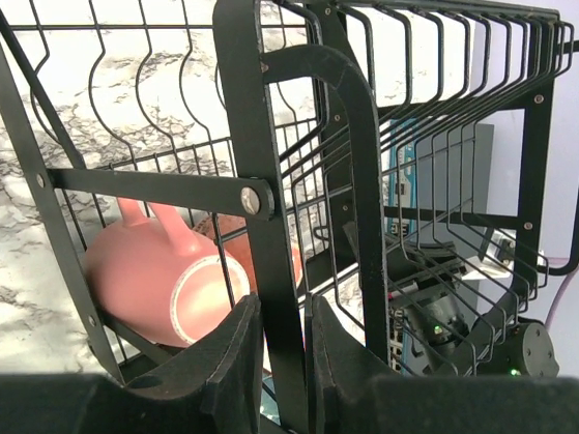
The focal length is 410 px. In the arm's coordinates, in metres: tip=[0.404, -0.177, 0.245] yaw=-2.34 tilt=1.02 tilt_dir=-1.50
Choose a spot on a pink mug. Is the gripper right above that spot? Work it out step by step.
Pink mug: at (153, 271)
Going straight down, the gripper lands at: (96, 248)
Offset right in the image ≈ 0.015 m
Offset up in the image ≈ -0.011 m
Image right, in the arm's axes = (cos(yaw), sin(yaw)) = (cos(-2.34), sin(-2.34)) = (-0.696, -0.718)
Image up, in the arm's axes = (-sin(yaw), cos(yaw)) = (0.718, -0.696)
Move = offset right × image right + offset up × image up = 0.015 × (-0.696, -0.718) + (-0.011) × (0.718, -0.696) = (-0.018, -0.003) m
New position = tip + move = (0.404, -0.177) + (-0.018, -0.003) = (0.386, -0.180) m
Distance to move = √((-0.018)² + (-0.003)²) = 0.018 m
Lined up (within 0.02 m)? 0.018 < 0.02, so yes
